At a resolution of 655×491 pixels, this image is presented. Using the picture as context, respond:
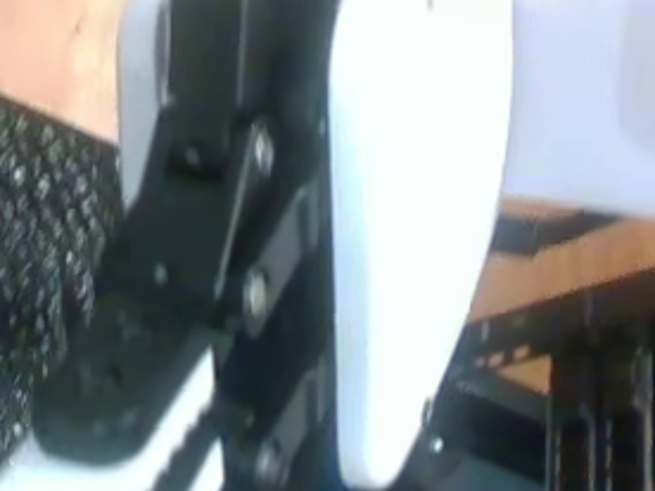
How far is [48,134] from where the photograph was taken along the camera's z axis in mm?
635

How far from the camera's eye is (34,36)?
2.507ft

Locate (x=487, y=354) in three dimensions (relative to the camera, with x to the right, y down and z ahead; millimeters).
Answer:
(81, 56, 750)

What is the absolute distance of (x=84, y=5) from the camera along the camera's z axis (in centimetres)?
78.9

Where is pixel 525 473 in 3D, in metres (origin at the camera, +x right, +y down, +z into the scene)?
(0.110, 0.127, 0.823)

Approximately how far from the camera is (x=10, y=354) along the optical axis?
1.949 ft

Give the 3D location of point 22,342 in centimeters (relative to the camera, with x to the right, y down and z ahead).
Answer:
(-12.8, 4.1, 59.9)

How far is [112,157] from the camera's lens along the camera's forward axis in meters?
0.657

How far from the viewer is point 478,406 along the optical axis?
0.812 m

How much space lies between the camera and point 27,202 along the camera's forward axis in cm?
61.8

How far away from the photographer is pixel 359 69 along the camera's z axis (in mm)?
208

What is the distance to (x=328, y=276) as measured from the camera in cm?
22.0
